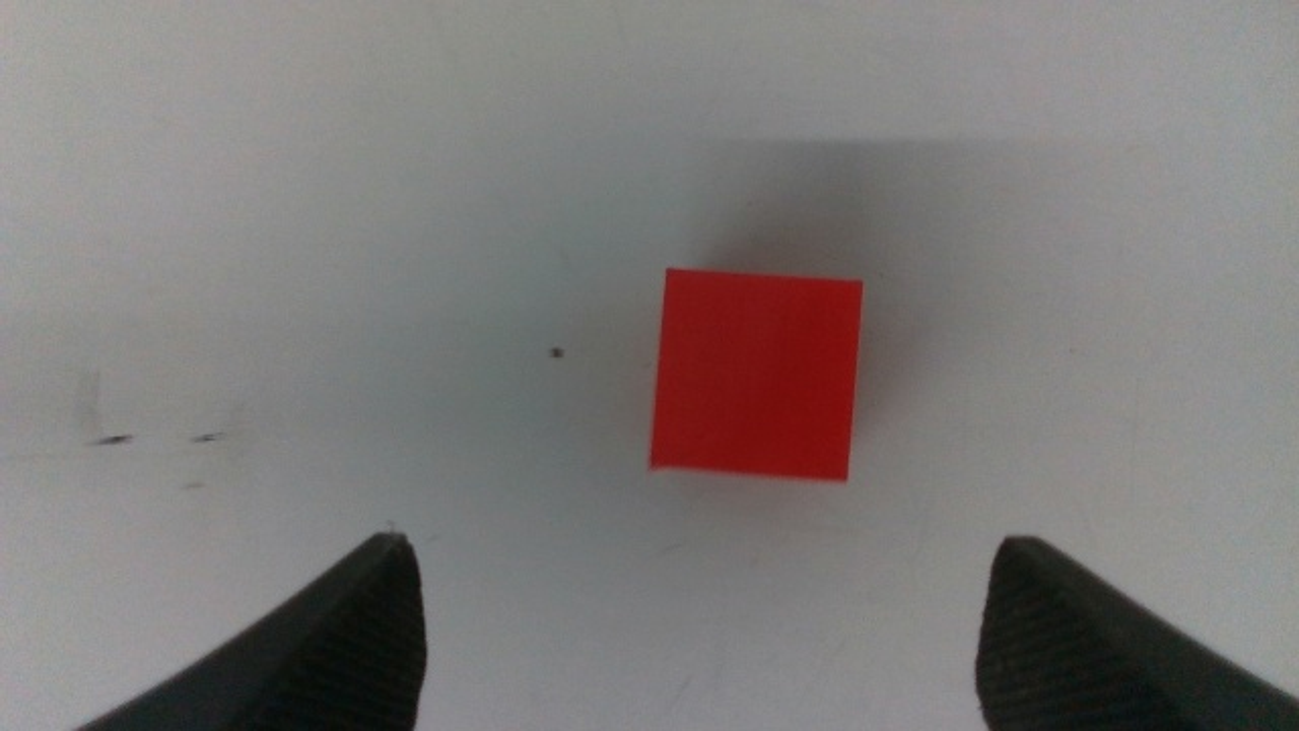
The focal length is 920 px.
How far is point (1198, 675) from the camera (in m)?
0.083
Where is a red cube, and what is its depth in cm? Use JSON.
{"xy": [756, 388], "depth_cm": 22.4}
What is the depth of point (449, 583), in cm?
29.1
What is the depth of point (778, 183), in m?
0.281
